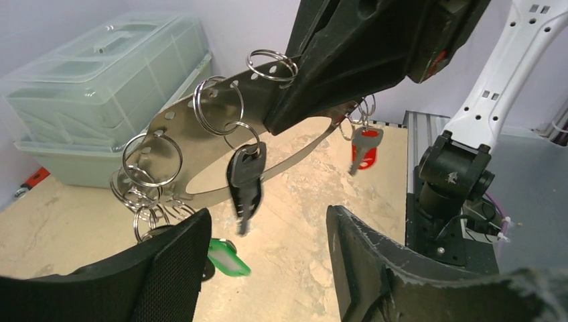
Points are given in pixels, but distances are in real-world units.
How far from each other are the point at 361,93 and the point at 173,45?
560mm

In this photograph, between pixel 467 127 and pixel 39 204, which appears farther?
pixel 39 204

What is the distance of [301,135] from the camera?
0.659 metres

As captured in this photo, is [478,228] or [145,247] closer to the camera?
[145,247]

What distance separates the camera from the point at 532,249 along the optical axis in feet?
1.387

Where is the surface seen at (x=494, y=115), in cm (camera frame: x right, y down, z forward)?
(25.8, -6.0, 35.7)

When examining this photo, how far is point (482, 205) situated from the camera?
0.469 meters

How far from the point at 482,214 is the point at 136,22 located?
2.583 feet

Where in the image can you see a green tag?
(227,258)

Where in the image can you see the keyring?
[220, 107]

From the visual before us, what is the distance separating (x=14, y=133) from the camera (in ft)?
1.552

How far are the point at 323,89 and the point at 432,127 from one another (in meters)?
0.602

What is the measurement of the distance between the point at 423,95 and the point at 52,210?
0.802 meters

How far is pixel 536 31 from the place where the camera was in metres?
0.334

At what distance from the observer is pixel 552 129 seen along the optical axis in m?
0.601

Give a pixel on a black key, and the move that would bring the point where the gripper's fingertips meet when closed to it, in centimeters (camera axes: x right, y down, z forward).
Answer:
[245,184], offset (-1.4, -1.3, -0.2)

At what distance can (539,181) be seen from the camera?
519mm

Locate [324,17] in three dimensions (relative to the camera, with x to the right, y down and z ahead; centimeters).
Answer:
(1.5, -6.2, 12.1)

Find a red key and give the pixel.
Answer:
(363, 149)

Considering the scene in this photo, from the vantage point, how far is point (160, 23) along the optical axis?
2.075ft
